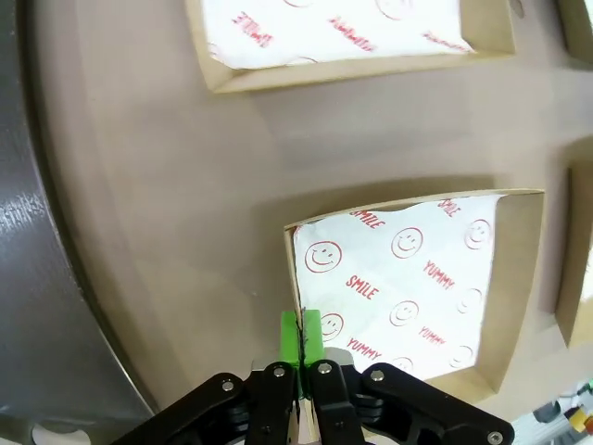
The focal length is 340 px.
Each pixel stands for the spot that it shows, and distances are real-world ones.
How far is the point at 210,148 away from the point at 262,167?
0.083 feet

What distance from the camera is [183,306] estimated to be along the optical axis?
0.17m

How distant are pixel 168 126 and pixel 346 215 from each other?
91mm

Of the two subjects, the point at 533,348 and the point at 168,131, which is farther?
the point at 533,348

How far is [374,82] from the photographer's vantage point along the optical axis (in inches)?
5.51

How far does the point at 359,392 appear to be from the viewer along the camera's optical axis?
0.10m

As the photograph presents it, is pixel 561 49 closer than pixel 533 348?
Yes

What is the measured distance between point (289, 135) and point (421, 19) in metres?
0.09

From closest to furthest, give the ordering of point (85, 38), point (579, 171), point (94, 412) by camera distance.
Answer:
point (85, 38) → point (579, 171) → point (94, 412)

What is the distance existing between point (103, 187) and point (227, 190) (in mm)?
64

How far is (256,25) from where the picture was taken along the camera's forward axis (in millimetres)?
127

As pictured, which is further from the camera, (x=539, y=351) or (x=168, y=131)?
(x=539, y=351)

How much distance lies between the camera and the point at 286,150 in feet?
0.48

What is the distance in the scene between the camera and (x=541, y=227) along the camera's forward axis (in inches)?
5.28

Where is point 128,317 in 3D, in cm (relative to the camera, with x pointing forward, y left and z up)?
(17.1, 9.6, -5.2)

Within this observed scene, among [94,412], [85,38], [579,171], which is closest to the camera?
[85,38]

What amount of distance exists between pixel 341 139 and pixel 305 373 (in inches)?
3.93

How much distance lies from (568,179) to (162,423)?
24.1cm

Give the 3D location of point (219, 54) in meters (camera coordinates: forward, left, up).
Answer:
(0.129, 0.033, 0.075)

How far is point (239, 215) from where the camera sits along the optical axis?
0.16 meters

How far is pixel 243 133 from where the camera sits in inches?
5.67

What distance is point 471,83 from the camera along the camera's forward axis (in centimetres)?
14.1

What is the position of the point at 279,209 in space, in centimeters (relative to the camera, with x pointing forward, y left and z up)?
(15.6, 0.8, 0.8)
